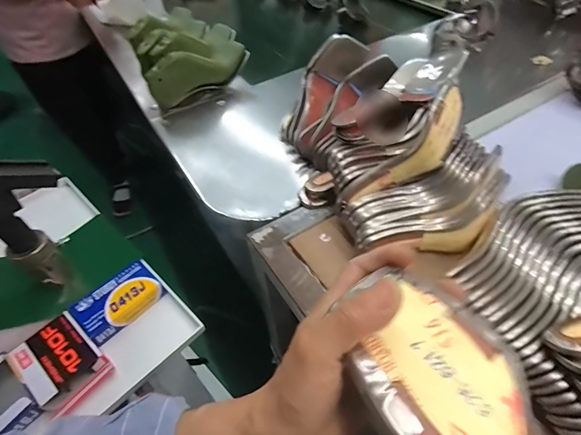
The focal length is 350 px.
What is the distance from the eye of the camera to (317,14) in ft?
3.96

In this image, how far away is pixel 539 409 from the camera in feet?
1.07

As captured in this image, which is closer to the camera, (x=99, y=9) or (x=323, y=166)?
(x=323, y=166)

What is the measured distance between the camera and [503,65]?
3.353 feet

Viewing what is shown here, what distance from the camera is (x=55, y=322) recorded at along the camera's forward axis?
0.49 meters

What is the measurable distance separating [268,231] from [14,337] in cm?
36.5

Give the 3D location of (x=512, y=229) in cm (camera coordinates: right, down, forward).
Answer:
(27.1, 1.5, 42.1)

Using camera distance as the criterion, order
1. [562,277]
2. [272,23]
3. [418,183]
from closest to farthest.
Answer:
[562,277]
[418,183]
[272,23]

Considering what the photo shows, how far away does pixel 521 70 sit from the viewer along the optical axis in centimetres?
101.6

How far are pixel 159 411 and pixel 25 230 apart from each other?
0.37 m

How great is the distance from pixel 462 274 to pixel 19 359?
1.881 feet

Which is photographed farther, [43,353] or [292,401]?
[43,353]

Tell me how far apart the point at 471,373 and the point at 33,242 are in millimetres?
556

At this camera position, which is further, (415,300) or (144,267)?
(144,267)

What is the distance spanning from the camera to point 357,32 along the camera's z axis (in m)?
1.11

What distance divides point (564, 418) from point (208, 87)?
2.667ft

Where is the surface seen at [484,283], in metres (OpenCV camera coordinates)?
(0.216, 0.073, 0.385)

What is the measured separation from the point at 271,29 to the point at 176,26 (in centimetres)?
59.7

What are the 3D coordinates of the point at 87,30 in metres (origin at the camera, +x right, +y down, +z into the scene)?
(-0.692, -0.639, 1.178)

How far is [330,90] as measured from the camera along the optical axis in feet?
2.10

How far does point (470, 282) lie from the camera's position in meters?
0.39

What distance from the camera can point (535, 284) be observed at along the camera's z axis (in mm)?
382

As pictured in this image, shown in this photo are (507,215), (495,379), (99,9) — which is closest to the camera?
(495,379)
